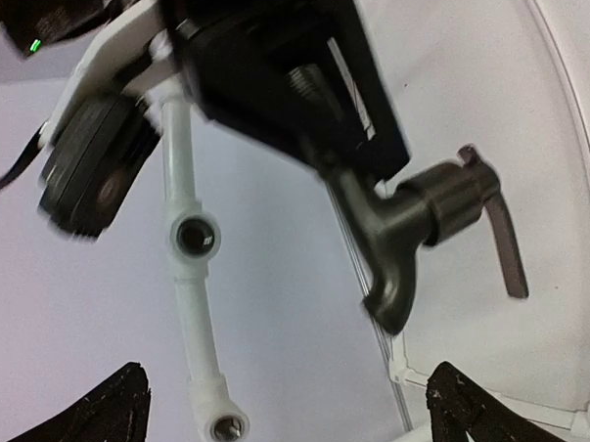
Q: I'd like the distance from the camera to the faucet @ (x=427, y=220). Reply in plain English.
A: In this image, the depth of the faucet @ (x=427, y=220) is roughly 0.109 meters.
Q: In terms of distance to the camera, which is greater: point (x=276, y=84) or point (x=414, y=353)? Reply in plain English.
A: Comparing how far point (x=276, y=84) and point (x=414, y=353) are from the camera, the farther is point (x=414, y=353).
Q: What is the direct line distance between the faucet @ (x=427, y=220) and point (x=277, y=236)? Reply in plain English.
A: The real-world distance between the faucet @ (x=427, y=220) and point (x=277, y=236) is approximately 0.611 meters.
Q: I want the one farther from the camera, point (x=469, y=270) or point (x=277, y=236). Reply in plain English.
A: Looking at point (x=469, y=270) and point (x=277, y=236), the one further back is point (x=277, y=236).
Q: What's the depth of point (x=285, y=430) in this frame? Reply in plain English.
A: Point (x=285, y=430) has a depth from the camera of 0.529 meters.
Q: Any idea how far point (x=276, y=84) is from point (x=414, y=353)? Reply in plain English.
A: The direct distance between point (x=276, y=84) and point (x=414, y=353) works out to 0.580 meters.
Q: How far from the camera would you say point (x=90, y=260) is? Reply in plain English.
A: The depth of point (x=90, y=260) is 0.544 meters.
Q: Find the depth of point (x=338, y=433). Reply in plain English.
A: From the viewpoint of this photo, point (x=338, y=433) is 0.556 meters away.
